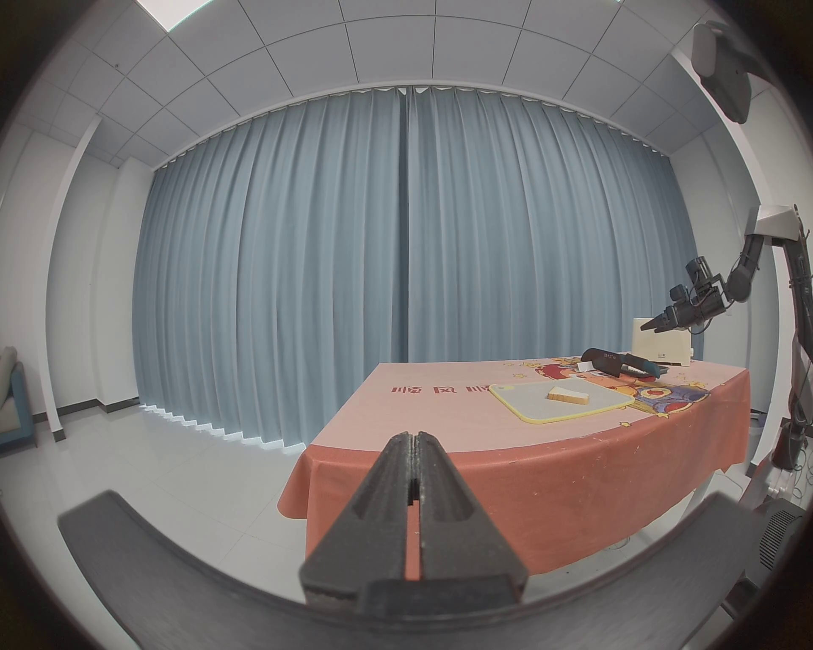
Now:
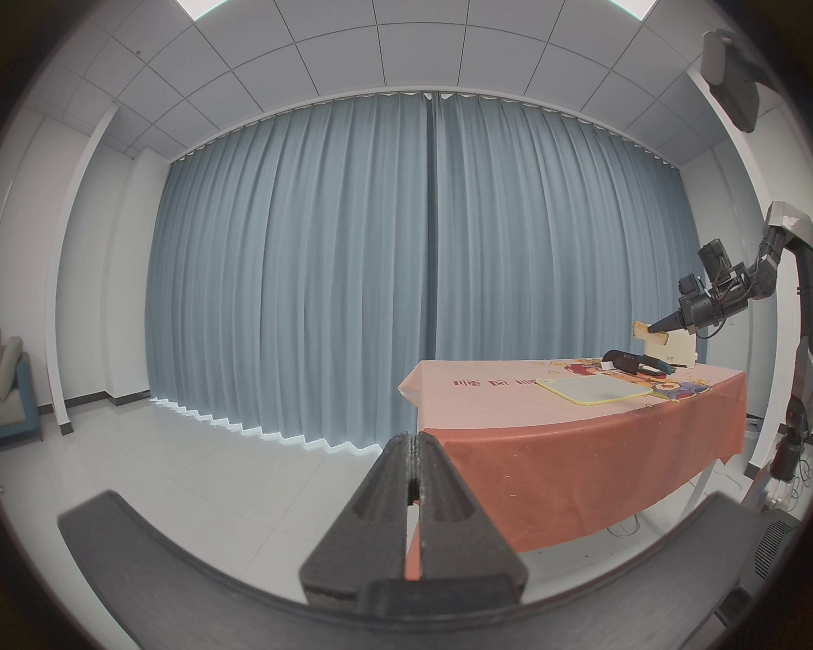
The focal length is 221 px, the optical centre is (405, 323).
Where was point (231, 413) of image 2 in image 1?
[214, 418]
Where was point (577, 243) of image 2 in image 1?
[561, 235]
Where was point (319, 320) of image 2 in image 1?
[292, 323]
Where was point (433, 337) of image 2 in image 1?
[406, 337]
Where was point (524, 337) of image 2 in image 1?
[505, 336]
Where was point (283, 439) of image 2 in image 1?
[263, 443]
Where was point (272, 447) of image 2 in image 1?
[252, 451]
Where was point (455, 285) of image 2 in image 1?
[429, 283]
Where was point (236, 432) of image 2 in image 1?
[218, 437]
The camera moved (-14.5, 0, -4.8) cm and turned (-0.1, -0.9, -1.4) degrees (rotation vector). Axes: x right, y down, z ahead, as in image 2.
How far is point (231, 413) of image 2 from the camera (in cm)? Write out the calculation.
Same point in image 1: (214, 418)
Lens distortion: too large to triangulate
Depth by eye: about 141.3 cm
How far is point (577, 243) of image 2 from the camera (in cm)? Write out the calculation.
Same point in image 1: (561, 235)
Lens distortion: too large to triangulate
Depth by eye: about 128.4 cm
